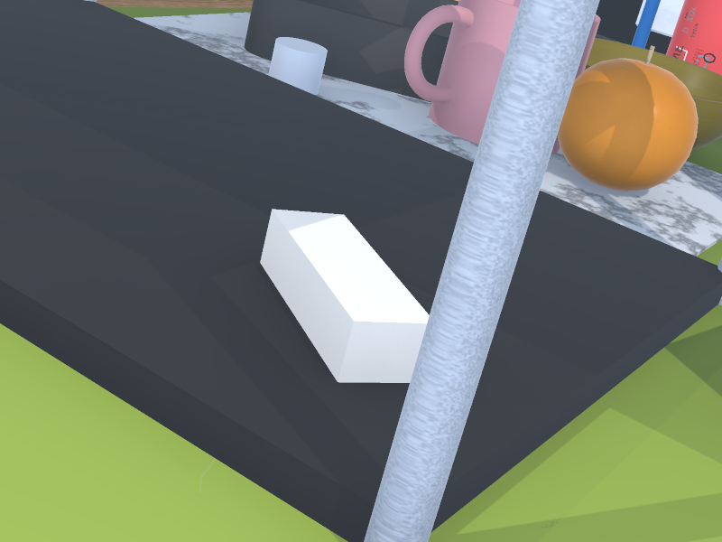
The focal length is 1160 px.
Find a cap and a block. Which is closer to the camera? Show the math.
Cap: pixel (298, 63), depth ≈ 68.9 cm
Block: pixel (344, 296), depth ≈ 36.8 cm
Compare the depths: 36.8 < 68.9
Closer to the camera: block
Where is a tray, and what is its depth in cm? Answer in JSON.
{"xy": [354, 36], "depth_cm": 74.7}
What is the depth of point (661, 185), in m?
0.71
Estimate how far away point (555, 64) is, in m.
0.25
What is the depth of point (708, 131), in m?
0.74
